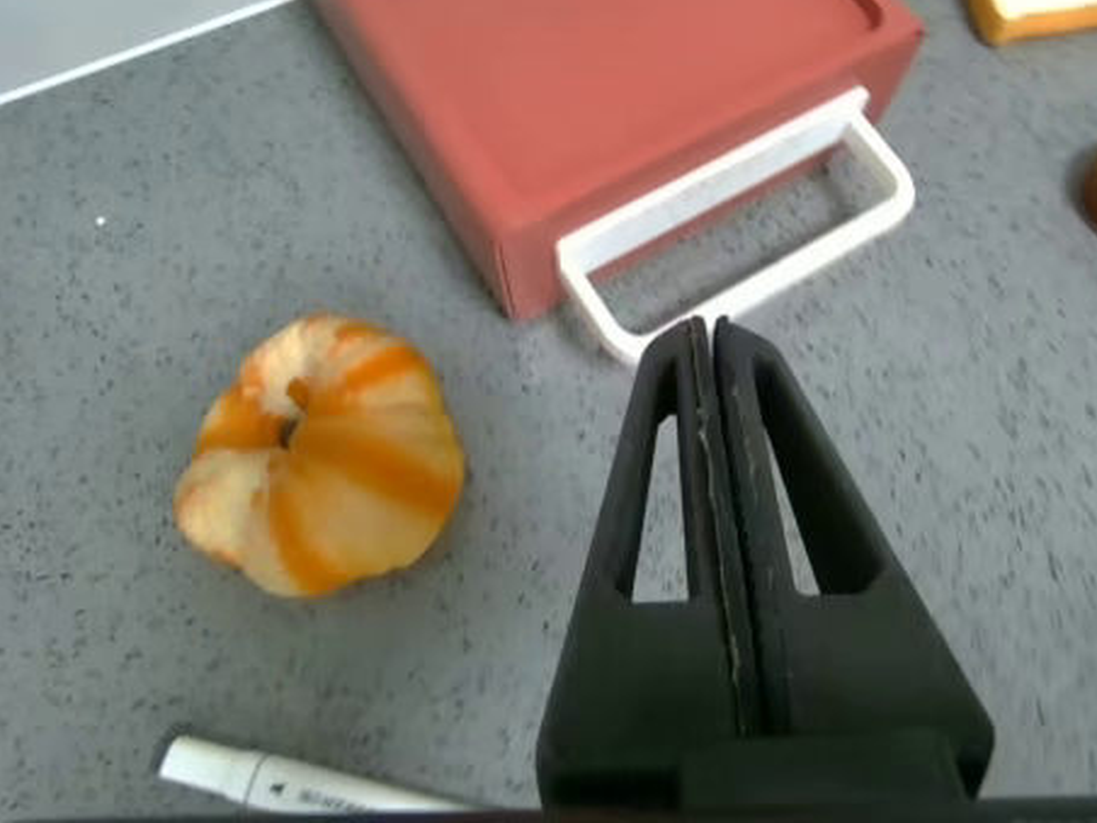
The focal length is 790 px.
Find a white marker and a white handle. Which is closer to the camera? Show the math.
White marker: pixel (277, 785), depth ≈ 26.3 cm
White handle: pixel (833, 122), depth ≈ 32.9 cm
Compare the depths: 26.3 < 32.9
Closer: white marker
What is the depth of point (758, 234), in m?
0.36
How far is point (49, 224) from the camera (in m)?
0.34
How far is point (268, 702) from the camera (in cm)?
28.5
